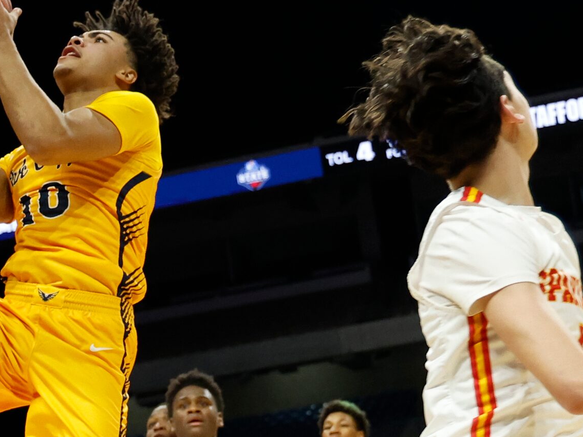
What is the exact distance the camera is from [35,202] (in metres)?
5.12

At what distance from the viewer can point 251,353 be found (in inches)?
1148

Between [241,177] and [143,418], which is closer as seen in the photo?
[241,177]

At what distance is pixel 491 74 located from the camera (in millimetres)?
3441

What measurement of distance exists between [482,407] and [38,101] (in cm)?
203

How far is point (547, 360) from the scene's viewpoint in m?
3.02

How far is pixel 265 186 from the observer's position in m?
25.4

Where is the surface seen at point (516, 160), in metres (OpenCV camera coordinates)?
(0.53, -0.14, 3.50)

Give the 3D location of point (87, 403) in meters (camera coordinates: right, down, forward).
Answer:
(-0.69, 0.63, 4.84)

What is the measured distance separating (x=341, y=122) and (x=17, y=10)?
1457 millimetres

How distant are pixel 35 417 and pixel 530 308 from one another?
89.1 inches

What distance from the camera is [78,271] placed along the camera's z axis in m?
4.96

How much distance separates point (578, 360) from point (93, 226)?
8.00 ft

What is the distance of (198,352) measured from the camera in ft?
96.8

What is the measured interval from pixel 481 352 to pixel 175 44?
2565 centimetres

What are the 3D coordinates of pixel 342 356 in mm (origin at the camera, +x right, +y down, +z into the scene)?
(1048, 2859, 29964)

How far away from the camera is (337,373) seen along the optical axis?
31.9 metres

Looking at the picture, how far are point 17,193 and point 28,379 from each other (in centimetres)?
73

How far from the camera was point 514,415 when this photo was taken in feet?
10.7
